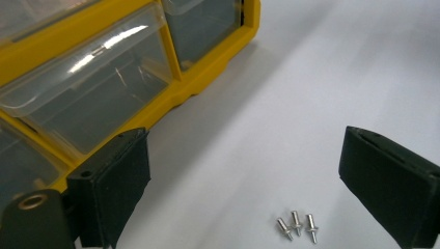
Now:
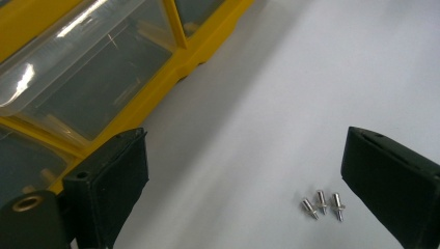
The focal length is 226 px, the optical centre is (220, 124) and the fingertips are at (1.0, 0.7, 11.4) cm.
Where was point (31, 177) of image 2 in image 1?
[25, 185]
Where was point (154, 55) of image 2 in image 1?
[152, 84]
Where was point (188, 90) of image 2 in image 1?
[180, 117]
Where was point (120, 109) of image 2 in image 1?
[116, 128]
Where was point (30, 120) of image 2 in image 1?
[37, 128]
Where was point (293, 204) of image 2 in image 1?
[269, 224]
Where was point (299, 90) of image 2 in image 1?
[280, 121]
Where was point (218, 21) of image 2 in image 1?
[211, 60]
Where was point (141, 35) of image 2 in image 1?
[144, 69]
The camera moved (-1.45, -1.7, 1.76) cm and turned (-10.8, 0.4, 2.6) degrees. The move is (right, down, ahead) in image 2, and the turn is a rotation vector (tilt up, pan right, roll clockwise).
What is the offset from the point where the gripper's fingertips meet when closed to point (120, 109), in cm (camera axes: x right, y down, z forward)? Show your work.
Match in image 1: (116, 128)
Lens distortion: small
Corrected for the turn = (116, 128) rotated by (10.8, -0.4, -2.6) degrees = (112, 90)
Parallax in y = 90 - 109 = -19 px
Pixels from centre = 90 - 124 = -34 px
Depth = (focal length × move down - pixels from centre × move ahead) / parallax = (226 × (-1.7) - (-34) × 1.76) / (-19) = (-384.2 - (-59.84)) / (-19) = -324.36 / (-19) = 17.1 cm
Right of the camera = (x - centre x) × depth / focal length = (120 - 220) × 17.1 / 226 = -7.6 cm
Down from the camera = (y - centre y) × depth / focal length = (109 - 124) × 17.1 / 226 = -1.1 cm
Offset = (right, down, depth) - fingertips = (-7.6, -1.1, 17.1) - (1.0, 0.7, 11.4) = (-8.6, -1.8, 5.7) cm
Would the fingertips close on that exact spot? no
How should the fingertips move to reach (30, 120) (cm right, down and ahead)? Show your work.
Match in image 1: (37, 128)
Lens distortion: small
Corrected for the turn = (37, 128) rotated by (10.8, -0.4, -2.6) degrees = (32, 93)
Parallax in y = 93 - 120 = -27 px
Pixels from centre = 93 - 124 = -31 px
Depth = (focal length × move down - pixels from centre × move ahead) / parallax = (226 × (-1.7) - (-31) × 1.76) / (-27) = (-384.2 - (-54.56)) / (-27) = -329.64 / (-27) = 12.2 cm
Right of the camera = (x - centre x) × depth / focal length = (30 - 220) × 12.2 / 226 = -10.3 cm
Down from the camera = (y - centre y) × depth / focal length = (120 - 124) × 12.2 / 226 = -0.2 cm
Offset = (right, down, depth) - fingertips = (-10.3, -0.2, 12.2) - (1.0, 0.7, 11.4) = (-11.3, -0.9, 0.8) cm
Would the fingertips close on that exact spot? no
